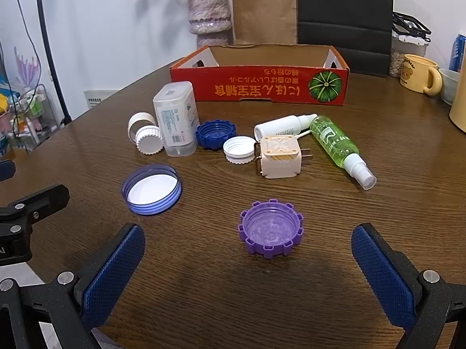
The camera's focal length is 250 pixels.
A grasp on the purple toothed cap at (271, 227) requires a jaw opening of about 51 mm.
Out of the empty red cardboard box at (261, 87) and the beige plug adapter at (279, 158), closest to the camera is the beige plug adapter.
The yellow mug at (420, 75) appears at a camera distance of 462 mm.
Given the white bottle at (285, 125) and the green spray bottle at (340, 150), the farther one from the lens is the white bottle.
